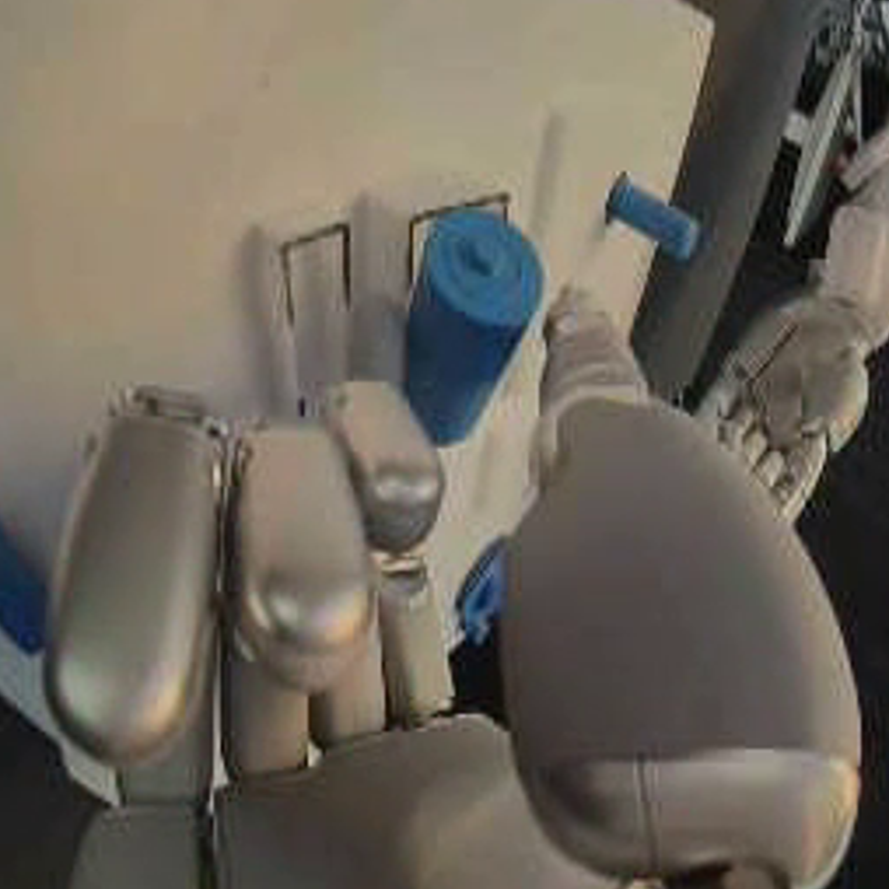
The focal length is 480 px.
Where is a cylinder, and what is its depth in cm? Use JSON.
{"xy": [481, 278], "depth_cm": 12.1}
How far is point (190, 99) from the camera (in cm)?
8.1
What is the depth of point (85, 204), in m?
0.075
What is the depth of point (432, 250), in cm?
12.1
